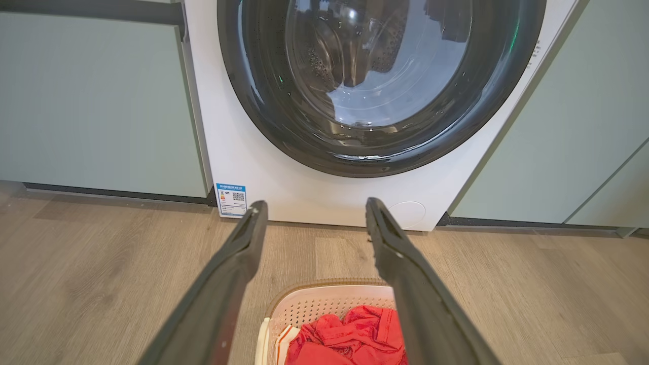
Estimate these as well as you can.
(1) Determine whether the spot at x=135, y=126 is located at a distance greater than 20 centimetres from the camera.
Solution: Yes
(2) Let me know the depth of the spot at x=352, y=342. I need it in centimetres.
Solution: It's 42.2 centimetres away.
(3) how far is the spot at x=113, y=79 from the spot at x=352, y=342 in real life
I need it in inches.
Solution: That's roughly 24.4 inches.
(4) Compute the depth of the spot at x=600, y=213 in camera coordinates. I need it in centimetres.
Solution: That's 75.4 centimetres.
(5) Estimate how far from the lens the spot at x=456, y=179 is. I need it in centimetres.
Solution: Roughly 59.4 centimetres.
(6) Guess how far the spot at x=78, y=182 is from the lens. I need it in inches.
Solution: It's about 22.7 inches away.
